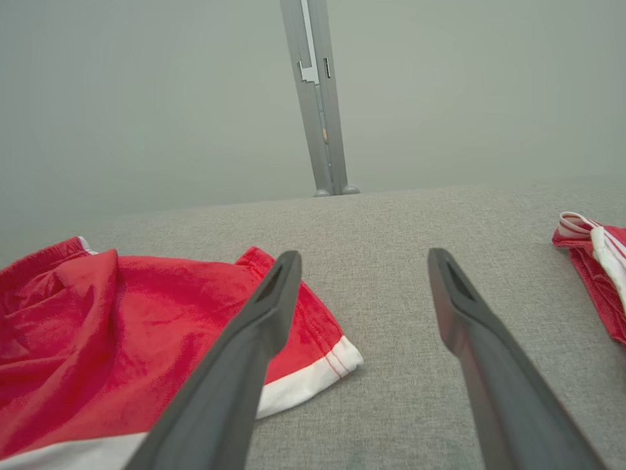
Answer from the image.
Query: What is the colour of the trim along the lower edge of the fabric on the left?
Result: White
Query: What is the distance between the camera and the grey metal post located at column 321, row 97? (Unit: centimeters)
Result: 64.3
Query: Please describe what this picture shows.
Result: The picture shows a gripper's two fingers above a grey surface, with red and white fabric lying to the left and right and a grey metal post standing against a pale background.
Query: Tell me the distance from the camera to point column 317, row 143. (Unit: centimeters)
Result: 69.3
Query: Please give distance of point column 46, row 407 from the grey metal post located at column 321, row 97. (Unit: centimeters)
Result: 61.1
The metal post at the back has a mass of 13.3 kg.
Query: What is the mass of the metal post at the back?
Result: The mass of the metal post at the back is 13.3 kg.
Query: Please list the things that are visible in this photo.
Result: Two red and white pieces of fabric, a grey surface, a grey metal post and two gripper fingers are visible.
